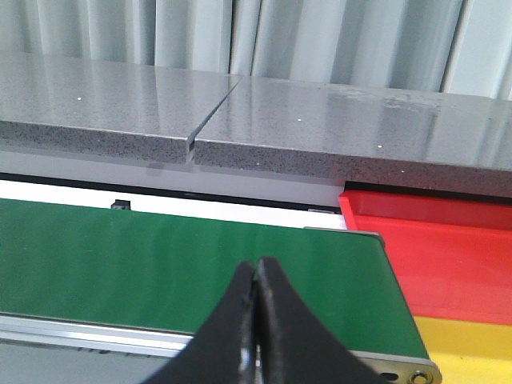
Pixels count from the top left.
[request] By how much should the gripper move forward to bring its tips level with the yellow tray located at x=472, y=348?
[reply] 17.2cm.
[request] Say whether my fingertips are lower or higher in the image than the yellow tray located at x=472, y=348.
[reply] Higher.
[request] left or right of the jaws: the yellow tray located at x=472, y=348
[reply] Right.
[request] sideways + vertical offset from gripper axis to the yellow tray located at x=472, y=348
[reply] Right 18.3cm and down 18.1cm.
